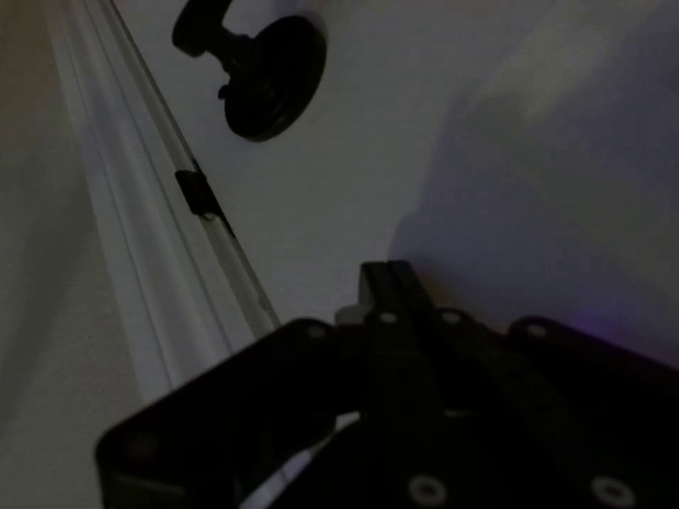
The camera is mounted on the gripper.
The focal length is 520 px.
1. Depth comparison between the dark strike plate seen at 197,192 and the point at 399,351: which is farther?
The dark strike plate seen at 197,192, it's more distant.
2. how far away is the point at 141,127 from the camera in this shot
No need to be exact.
About 32 centimeters.
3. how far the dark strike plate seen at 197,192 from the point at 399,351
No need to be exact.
20 centimeters
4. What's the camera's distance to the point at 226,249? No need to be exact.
It's 25 centimeters away.
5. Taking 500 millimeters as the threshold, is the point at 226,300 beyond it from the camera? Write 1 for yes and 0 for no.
0
